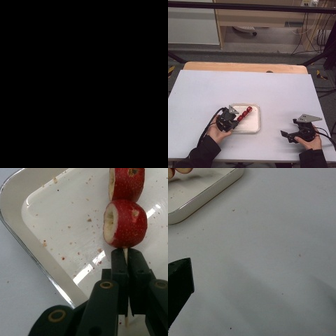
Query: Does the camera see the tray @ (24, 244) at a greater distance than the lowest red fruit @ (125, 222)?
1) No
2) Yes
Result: 2
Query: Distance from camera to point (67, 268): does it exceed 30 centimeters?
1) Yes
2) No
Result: 2
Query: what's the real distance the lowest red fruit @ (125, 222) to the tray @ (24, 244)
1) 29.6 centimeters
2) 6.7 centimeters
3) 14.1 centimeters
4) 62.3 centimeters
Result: 2
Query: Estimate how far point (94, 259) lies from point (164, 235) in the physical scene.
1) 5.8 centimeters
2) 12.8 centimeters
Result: 1
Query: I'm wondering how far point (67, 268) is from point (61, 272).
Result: 0.5 centimeters.
